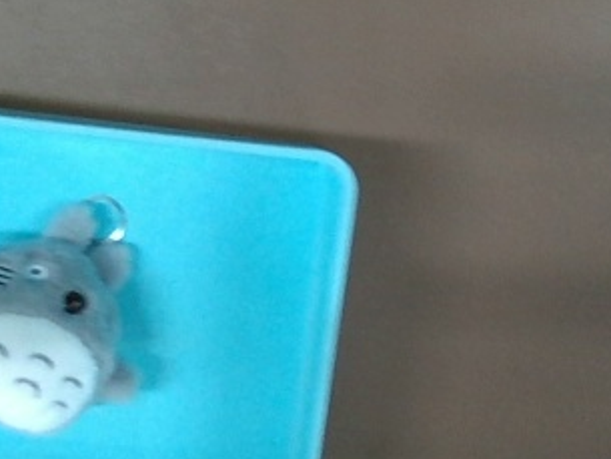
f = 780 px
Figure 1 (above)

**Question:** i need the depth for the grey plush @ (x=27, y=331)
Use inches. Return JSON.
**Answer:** {"estimate_in": 13.5}

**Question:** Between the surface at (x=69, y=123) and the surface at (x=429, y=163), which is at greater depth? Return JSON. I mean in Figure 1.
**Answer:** {"estimate": "surface at (x=429, y=163)"}

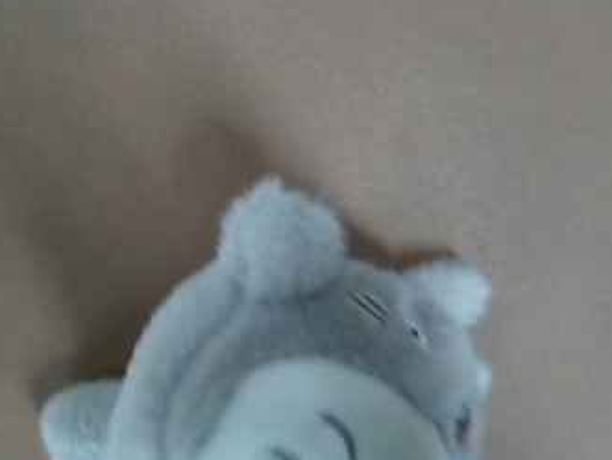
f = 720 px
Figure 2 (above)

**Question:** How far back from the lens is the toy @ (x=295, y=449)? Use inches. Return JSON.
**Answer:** {"estimate_in": 5.4}

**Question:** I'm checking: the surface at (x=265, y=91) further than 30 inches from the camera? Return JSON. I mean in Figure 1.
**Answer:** {"estimate": false}

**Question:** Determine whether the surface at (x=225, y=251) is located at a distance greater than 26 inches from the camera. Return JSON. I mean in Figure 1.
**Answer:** {"estimate": false}

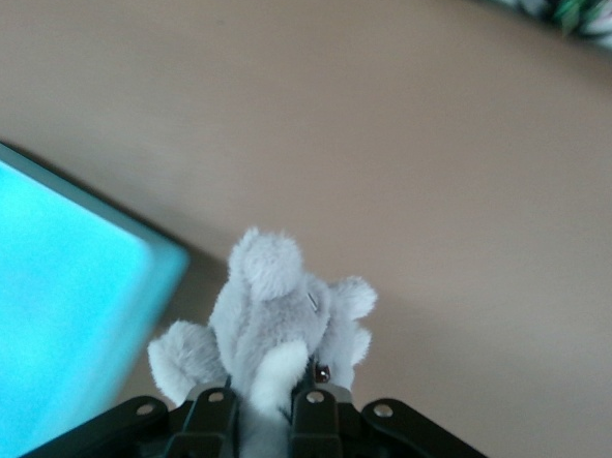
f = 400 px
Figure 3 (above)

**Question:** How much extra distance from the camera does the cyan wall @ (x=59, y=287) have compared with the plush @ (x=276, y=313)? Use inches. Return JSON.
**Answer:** {"estimate_in": 7.9}

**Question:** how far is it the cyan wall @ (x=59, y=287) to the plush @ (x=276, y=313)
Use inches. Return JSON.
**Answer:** {"estimate_in": 11.2}

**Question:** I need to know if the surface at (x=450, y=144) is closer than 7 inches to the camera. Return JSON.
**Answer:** {"estimate": false}

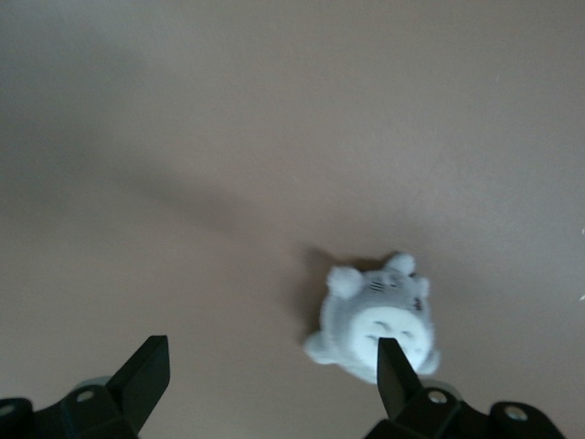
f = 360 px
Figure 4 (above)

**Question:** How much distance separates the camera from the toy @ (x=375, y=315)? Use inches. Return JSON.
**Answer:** {"estimate_in": 10.2}

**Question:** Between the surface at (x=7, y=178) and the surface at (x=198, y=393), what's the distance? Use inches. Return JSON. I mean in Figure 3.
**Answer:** {"estimate_in": 13.0}

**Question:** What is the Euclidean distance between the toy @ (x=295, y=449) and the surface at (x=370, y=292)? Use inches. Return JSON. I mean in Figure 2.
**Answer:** {"estimate_in": 1.6}

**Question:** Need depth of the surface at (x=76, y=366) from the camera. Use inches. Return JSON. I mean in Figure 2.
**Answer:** {"estimate_in": 7.5}

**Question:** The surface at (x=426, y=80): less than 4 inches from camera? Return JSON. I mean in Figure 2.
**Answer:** {"estimate": false}

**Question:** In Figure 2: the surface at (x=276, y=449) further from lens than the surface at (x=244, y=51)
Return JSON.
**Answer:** {"estimate": false}

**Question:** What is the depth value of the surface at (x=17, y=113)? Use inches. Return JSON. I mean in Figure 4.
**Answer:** {"estimate_in": 10.1}

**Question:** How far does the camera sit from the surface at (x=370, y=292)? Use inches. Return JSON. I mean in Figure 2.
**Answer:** {"estimate_in": 6.3}

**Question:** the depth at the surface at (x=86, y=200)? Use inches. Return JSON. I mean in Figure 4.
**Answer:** {"estimate_in": 10.9}

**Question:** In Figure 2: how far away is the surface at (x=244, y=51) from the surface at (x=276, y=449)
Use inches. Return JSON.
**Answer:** {"estimate_in": 3.6}

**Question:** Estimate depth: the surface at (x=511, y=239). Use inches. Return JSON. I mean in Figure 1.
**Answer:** {"estimate_in": 15.5}

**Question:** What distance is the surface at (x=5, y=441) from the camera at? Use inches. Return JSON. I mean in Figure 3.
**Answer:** {"estimate_in": 13.2}

